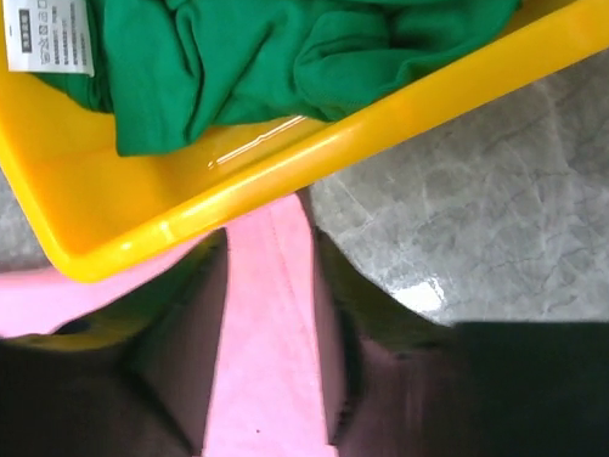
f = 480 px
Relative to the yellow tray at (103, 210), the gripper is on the right.
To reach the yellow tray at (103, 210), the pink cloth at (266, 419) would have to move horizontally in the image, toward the left.
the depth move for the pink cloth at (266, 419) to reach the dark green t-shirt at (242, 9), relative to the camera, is closer
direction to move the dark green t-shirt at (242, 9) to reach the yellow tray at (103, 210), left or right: left
